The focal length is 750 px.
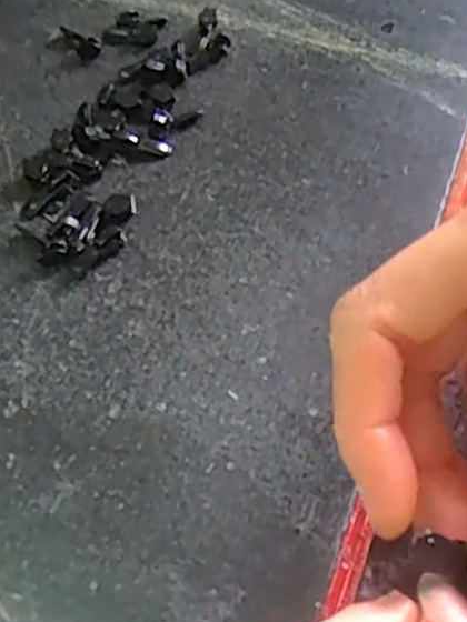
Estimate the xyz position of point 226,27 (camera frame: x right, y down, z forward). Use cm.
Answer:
(-0.4, -15.2, 39.2)

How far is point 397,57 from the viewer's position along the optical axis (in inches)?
14.72

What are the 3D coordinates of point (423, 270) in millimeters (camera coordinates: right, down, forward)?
(41, -9, 159)

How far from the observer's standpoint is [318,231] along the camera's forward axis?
0.327 meters

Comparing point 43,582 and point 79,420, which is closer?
point 43,582

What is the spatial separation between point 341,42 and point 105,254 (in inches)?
6.69

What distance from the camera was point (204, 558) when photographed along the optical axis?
0.876 feet

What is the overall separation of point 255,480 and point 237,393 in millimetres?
34

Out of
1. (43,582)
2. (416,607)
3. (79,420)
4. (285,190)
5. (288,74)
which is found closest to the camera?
(416,607)

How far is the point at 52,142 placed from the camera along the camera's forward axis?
0.349 metres

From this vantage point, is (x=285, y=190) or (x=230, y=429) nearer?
(x=230, y=429)

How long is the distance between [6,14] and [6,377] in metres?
0.217

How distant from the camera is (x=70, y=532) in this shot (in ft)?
0.900

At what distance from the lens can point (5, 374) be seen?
305 mm

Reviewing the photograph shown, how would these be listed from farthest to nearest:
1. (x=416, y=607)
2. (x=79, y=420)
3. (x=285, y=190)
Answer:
1. (x=285, y=190)
2. (x=79, y=420)
3. (x=416, y=607)

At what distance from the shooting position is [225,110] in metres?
0.364

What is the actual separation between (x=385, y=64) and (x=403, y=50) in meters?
0.014

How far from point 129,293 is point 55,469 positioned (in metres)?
0.076

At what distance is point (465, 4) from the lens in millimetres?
386

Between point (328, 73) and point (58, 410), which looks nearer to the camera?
point (58, 410)

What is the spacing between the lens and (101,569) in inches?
10.53

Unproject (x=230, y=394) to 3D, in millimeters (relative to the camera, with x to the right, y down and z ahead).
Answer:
(-1, 32, 294)

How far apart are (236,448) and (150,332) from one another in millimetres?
60
